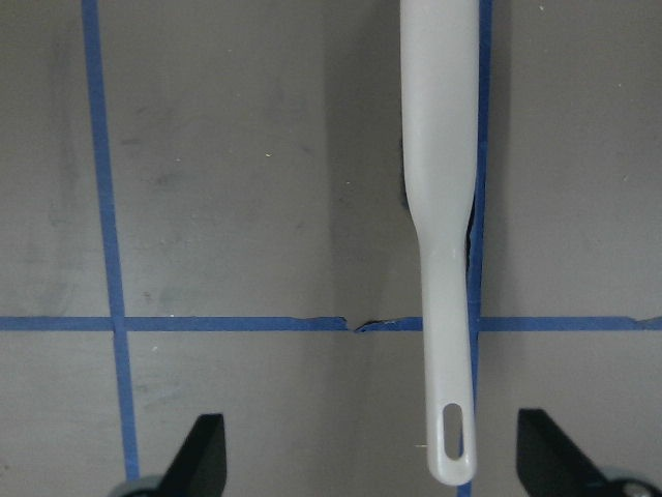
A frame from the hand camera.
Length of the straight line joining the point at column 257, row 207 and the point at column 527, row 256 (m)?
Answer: 0.179 m.
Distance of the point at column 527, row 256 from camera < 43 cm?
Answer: Yes.
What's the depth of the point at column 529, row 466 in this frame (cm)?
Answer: 13.8 cm.
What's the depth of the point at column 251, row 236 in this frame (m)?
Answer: 0.314 m.
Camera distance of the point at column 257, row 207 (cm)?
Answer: 31.1 cm.
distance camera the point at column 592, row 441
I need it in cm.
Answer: 33.7 cm.
